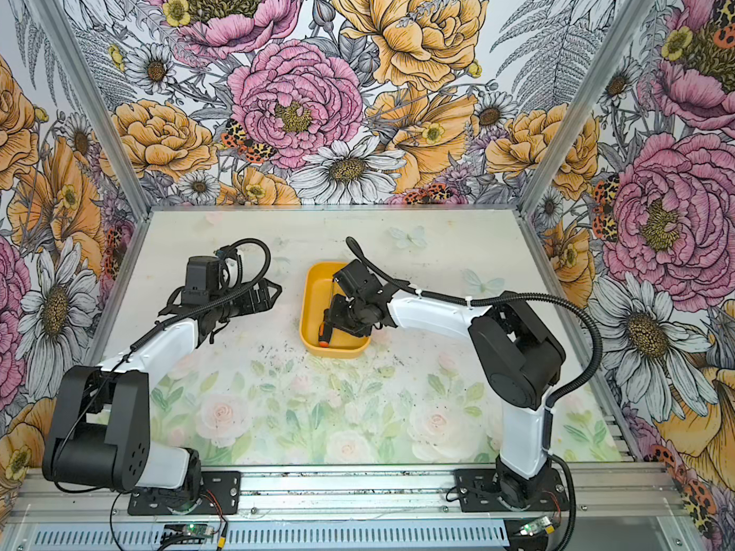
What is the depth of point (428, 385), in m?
0.892
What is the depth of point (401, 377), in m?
0.904
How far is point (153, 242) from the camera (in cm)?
116.3
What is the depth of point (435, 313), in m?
0.606
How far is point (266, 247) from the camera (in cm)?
76.3
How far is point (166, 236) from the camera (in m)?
1.169
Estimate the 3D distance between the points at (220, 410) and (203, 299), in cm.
29.2
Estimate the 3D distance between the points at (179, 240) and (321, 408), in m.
0.626
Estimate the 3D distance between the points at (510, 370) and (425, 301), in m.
0.165
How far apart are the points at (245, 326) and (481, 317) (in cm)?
59.8
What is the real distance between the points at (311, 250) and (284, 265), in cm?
8.8
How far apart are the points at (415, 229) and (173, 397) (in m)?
0.776
